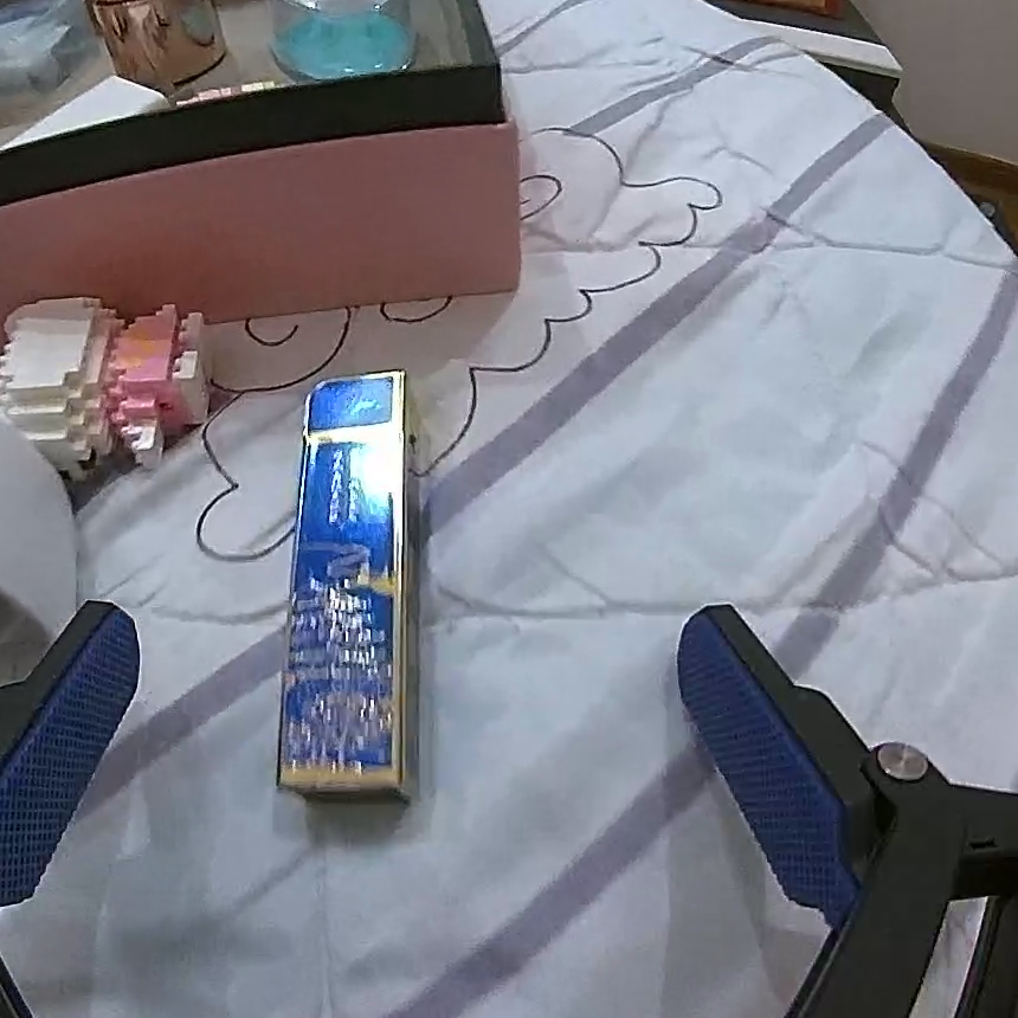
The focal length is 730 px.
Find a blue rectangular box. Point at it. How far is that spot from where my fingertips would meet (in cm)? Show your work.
Where the fingertips would meet: at (408, 618), depth ≈ 12.9 cm
Blue rectangular box: at (353, 574), depth ≈ 11.8 cm
Ahead = object depth - fingertip depth = 11.8 - 12.9 = -1.1 cm
Right of the fingertips ≈ -0.9 cm
Down from the fingertips ≈ -1.1 cm
Total distance = √(ahead² + right² + down²) = √((-1.1)² + (-0.9)² + (-1.1)²) = 1.8 cm
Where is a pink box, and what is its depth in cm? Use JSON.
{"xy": [130, 231], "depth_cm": 15.1}
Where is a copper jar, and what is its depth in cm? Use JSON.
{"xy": [155, 8], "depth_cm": 22.5}
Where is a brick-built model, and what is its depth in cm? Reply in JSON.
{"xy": [102, 381], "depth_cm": 14.7}
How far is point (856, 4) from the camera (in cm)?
103.6
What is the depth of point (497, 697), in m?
0.115
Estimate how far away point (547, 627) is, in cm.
12.1
